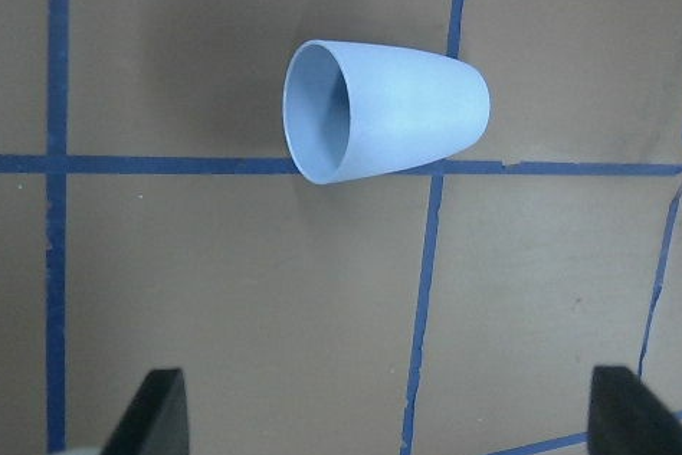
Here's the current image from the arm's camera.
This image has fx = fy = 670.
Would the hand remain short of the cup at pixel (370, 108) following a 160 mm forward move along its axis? yep
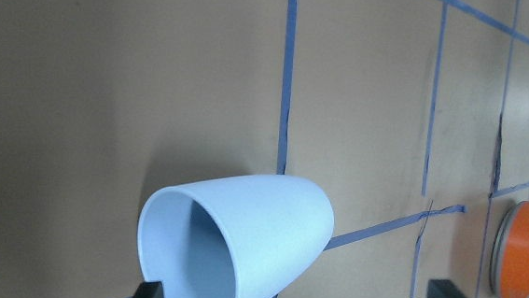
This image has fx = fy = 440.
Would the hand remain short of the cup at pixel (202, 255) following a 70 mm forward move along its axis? yep
